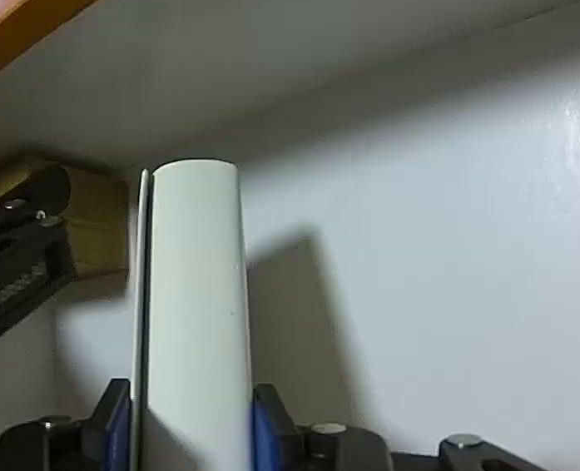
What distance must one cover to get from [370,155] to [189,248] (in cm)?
9.2

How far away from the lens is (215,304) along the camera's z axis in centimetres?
14.0

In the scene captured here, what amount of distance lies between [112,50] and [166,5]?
0.028 metres

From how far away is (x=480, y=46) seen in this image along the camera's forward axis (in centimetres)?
19.4

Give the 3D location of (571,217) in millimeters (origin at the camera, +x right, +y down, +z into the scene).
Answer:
(85, -6, 175)

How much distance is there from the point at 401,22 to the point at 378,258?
7.7cm

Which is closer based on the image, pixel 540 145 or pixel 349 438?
pixel 349 438

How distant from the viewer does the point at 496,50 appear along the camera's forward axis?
0.191 metres

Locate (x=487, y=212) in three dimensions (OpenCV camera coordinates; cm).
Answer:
(6.2, -0.7, 19.0)

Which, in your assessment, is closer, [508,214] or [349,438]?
[349,438]

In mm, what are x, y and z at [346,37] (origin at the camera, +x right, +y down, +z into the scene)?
(19, -62, 190)

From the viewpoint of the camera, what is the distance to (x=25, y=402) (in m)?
0.265

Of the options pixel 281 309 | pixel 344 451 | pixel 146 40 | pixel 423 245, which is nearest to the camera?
pixel 344 451

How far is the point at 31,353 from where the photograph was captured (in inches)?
10.73

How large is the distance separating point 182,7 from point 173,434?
0.362 feet

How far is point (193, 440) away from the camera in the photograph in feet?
0.412

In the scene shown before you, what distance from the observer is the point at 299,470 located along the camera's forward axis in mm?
100

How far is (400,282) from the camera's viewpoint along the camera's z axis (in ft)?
0.670

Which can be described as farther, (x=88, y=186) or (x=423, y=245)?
(x=88, y=186)

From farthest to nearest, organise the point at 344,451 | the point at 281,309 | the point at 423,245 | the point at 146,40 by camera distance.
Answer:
1. the point at 281,309
2. the point at 423,245
3. the point at 146,40
4. the point at 344,451

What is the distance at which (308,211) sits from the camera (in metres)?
0.226

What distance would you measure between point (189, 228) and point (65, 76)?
7.9cm

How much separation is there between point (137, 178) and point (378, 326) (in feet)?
0.425
